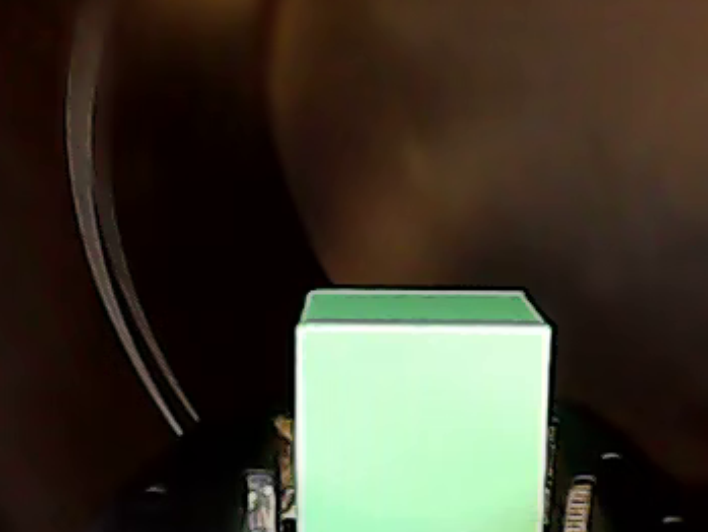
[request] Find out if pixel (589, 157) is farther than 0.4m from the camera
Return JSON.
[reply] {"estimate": false}
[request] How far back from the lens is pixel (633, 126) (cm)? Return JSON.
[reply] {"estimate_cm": 19}
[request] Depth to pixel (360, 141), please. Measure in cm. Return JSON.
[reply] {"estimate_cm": 21}
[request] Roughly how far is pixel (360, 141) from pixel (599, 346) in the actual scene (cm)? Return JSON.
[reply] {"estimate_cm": 6}
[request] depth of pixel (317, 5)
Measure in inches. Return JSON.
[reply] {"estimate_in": 8}
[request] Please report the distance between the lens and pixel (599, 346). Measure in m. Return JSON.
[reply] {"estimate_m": 0.21}
